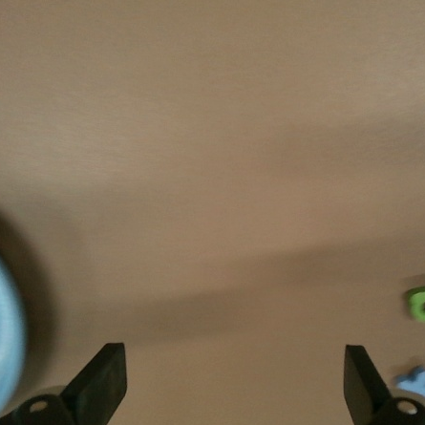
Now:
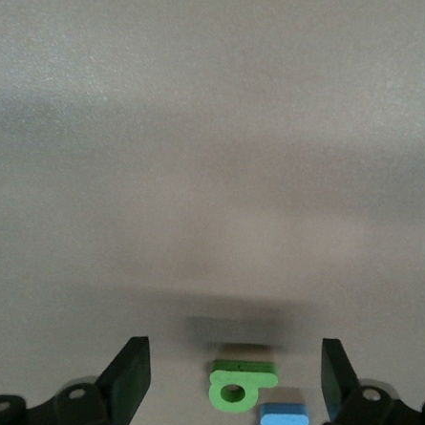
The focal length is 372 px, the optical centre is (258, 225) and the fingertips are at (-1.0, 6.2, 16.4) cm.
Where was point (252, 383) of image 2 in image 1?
out of view
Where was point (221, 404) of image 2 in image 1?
[422, 318]
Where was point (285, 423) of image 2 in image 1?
out of view
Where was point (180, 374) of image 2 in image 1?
[382, 308]
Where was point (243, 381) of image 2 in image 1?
out of view
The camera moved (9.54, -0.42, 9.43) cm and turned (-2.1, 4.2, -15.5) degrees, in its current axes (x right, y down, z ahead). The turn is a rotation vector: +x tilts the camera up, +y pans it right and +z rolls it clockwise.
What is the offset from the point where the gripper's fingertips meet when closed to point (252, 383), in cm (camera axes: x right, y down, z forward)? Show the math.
Match in image 1: out of view, so can't triangulate
Depth by eye ≈ 17.5 cm
Right of the camera = (x - centre x) × depth / focal length = (252 - 258) × 17.5 / 372 = -0.3 cm
Down from the camera = (y - centre y) × depth / focal length = (383 - 225) × 17.5 / 372 = 7.4 cm
From the fingertips = (right, down, depth) - fingertips = (-0.3, 7.4, 17.5) - (-1.0, 6.2, 16.4) = (0.7, 1.2, 1.1) cm
Is that point where the fingertips would close? maybe
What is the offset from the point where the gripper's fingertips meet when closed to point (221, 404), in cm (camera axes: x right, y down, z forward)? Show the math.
Match in image 1: (422, 318)
Lens distortion: small
Corrected for the turn = (422, 318) rotated by (2.1, -4.2, 15.5) degrees = (362, 337)
Parallax in x = 362 - 221 = 141 px
Pixels from centre = 362 - 258 = 104 px
Depth = (focal length × move right - pixels from centre × move ahead) / parallax = (372 × 9.54 - 104 × 9.43) / 141 = (3548.88 - 980.72) / 141 = 2568.16 / 141 = 18.2 cm
Right of the camera = (x - centre x) × depth / focal length = (221 - 258) × 18.2 / 372 = -1.8 cm
Down from the camera = (y - centre y) × depth / focal length = (404 - 225) × 18.2 / 372 = 8.8 cm
From the fingertips = (right, down, depth) - fingertips = (-1.8, 8.8, 18.2) - (-1.0, 6.2, 16.4) = (-0.8, 2.6, 1.8) cm
Is that point where the fingertips would close? no
